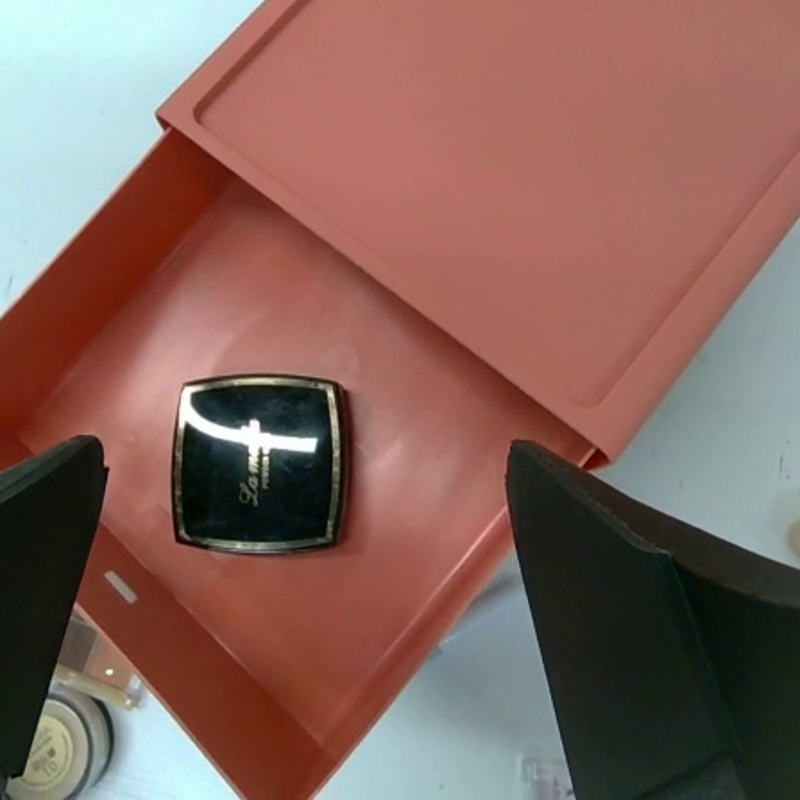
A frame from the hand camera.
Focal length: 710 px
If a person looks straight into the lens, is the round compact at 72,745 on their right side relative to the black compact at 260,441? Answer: yes
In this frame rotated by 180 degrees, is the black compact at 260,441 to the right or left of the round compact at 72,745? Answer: left
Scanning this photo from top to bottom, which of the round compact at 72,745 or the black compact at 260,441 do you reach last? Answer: the round compact
